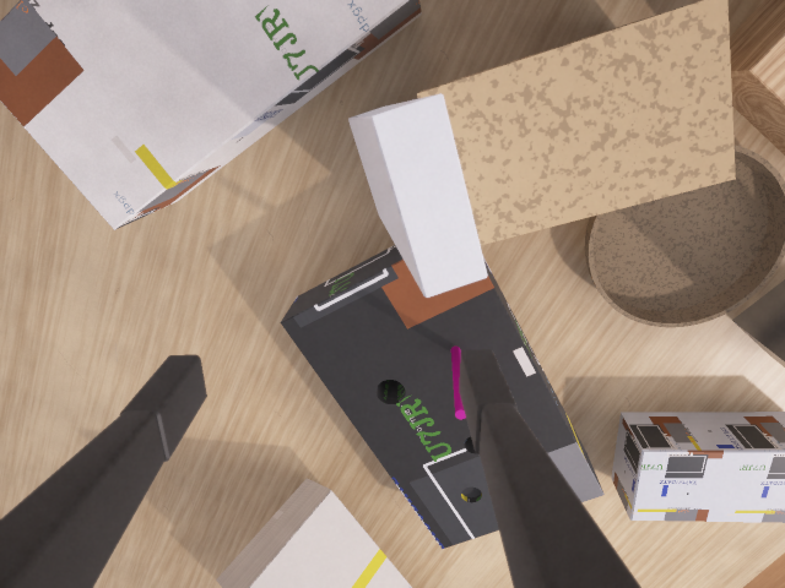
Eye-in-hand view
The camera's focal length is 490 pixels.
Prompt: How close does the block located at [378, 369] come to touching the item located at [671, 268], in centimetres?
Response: 4 cm.

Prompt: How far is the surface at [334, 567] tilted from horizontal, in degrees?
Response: 49 degrees.

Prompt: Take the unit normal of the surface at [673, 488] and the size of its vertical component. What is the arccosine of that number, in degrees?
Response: 0 degrees.

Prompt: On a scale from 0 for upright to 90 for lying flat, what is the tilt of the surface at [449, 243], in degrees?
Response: 78 degrees.

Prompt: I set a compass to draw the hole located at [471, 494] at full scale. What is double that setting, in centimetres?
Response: 1 cm.

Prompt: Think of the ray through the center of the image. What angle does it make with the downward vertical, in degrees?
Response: 24 degrees.

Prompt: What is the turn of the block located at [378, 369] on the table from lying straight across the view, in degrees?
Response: 60 degrees.

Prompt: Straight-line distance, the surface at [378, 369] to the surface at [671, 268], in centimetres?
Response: 16 cm.

